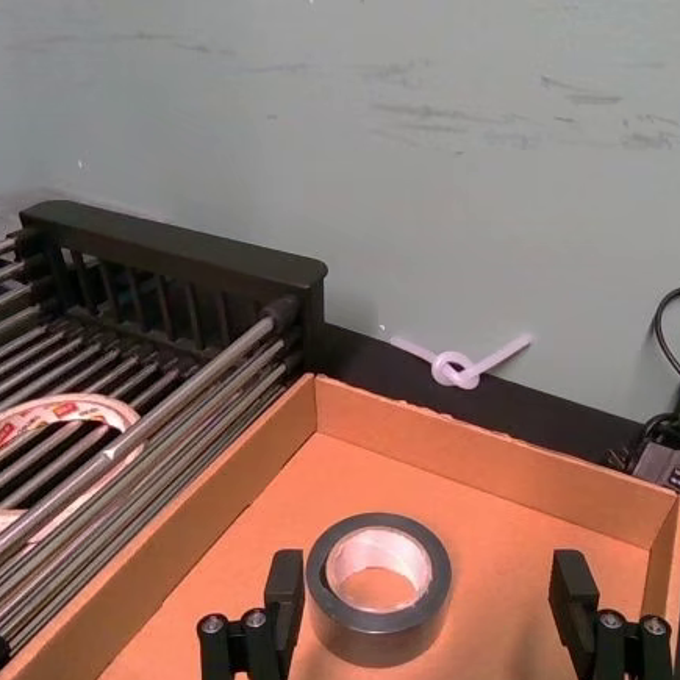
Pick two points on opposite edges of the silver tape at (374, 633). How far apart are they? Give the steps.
Real span ≈ 6.3 cm
Edge pixels: (379, 513), (379, 666)
Apparent span = 666 - 513 = 153 px
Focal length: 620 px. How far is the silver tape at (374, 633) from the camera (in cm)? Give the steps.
Distance = focal length · real span / apparent span = 620 · 6.3 / 153 = 25.5 cm
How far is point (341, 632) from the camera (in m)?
0.242
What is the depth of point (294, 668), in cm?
24.8
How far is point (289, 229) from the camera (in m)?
0.432
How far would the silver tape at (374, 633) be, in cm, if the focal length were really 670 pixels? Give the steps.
Distance = focal length · real span / apparent span = 670 · 6.3 / 153 = 27.6 cm
